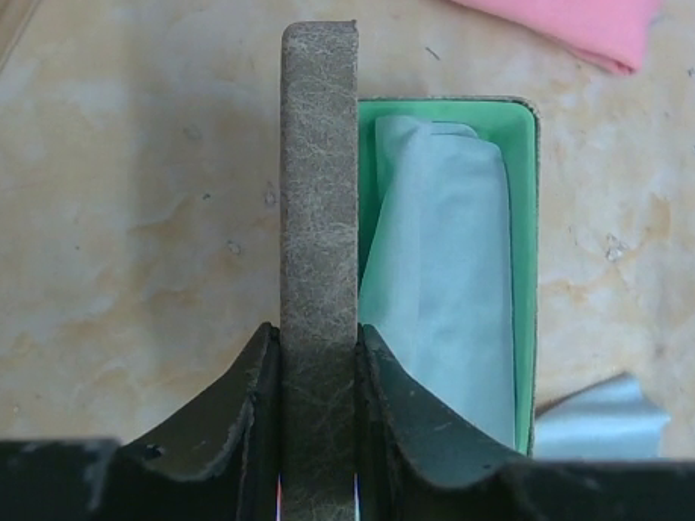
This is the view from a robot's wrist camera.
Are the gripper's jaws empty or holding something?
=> Holding something
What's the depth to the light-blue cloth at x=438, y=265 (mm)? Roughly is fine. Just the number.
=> 196
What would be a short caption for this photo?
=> Gripper holding a grey object above cloths
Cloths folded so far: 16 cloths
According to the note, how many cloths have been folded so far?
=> So far, 16 cloths have been folded.
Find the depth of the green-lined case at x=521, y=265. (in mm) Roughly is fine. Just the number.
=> 201
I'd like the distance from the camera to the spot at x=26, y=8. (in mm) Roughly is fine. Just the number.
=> 211
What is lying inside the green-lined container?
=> A light-blue cloth is lying inside the green-lined container.
